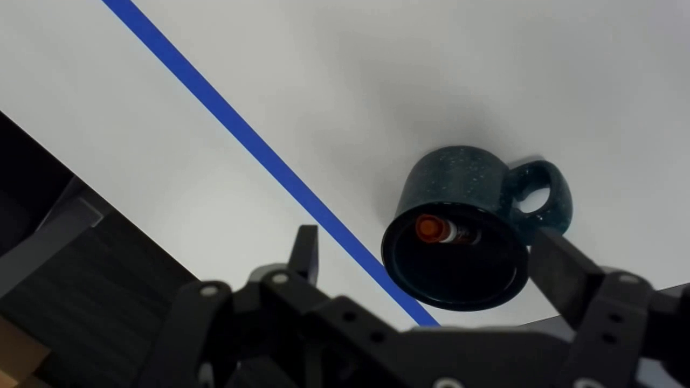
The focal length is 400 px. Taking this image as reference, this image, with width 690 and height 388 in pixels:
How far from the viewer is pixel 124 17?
35.6cm

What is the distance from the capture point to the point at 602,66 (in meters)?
0.265

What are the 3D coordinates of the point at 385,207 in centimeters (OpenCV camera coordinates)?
(3.7, 1.1, 38.7)

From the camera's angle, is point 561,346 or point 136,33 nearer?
point 561,346

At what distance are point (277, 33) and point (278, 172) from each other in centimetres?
13.7

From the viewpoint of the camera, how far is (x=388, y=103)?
1.065 ft

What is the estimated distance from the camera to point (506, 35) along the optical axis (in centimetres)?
27.1

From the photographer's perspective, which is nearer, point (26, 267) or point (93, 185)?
point (93, 185)

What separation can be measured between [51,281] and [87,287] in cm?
33.6

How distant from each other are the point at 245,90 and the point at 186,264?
29.7cm

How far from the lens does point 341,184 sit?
15.27 inches

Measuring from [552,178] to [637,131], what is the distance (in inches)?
2.85

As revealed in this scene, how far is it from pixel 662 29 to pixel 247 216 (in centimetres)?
39.7

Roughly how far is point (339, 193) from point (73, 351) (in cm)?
365.7

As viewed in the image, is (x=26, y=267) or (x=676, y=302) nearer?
(x=676, y=302)

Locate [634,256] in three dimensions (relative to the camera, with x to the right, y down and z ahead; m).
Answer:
(0.245, 0.052, 0.338)

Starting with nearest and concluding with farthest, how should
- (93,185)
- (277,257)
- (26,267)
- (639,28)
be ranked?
(639,28) → (277,257) → (93,185) → (26,267)

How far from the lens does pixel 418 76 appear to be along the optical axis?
30.5cm

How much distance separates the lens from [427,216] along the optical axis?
250 millimetres

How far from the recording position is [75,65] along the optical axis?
0.405 m

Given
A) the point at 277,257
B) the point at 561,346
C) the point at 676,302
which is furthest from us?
the point at 277,257

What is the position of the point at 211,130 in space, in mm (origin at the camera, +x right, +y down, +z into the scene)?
(-138, -66, 399)

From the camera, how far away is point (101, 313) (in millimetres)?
2684
